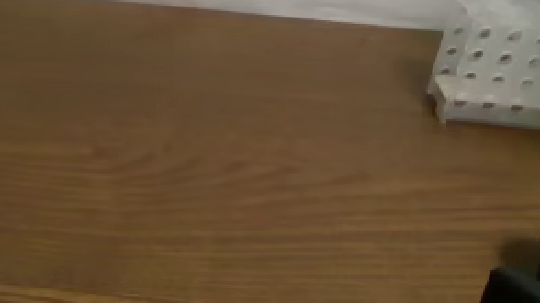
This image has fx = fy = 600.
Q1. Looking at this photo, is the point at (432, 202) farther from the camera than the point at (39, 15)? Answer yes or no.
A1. No

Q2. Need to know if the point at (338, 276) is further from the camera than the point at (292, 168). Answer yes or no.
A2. No

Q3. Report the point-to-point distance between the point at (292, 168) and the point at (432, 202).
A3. About 0.092 m

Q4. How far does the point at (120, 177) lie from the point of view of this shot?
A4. About 0.384 m

